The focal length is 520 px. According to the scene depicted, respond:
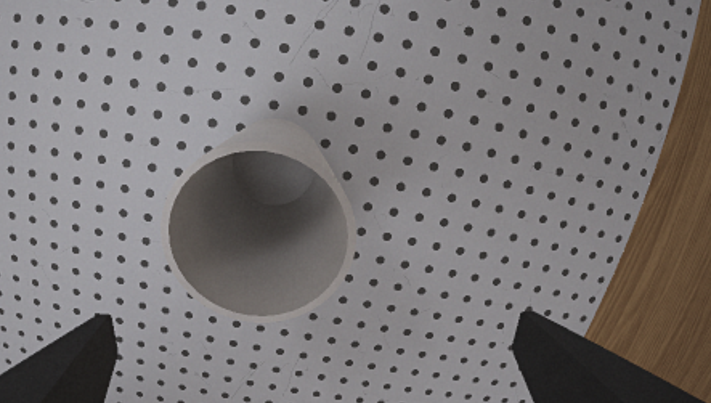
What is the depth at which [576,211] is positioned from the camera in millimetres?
293

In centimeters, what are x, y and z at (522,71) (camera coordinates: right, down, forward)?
(9.0, -7.0, 26.3)

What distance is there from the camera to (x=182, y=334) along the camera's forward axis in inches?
11.83

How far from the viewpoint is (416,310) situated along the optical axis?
0.31 metres

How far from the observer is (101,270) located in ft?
0.92

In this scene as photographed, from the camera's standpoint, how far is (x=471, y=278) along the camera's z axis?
0.993 ft

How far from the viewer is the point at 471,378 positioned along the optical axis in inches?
12.96

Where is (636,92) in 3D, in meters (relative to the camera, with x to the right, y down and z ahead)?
(0.165, -0.066, 0.271)

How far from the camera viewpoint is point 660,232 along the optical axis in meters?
1.10

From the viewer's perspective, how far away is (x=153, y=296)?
290mm

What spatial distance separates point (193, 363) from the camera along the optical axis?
30.8 cm
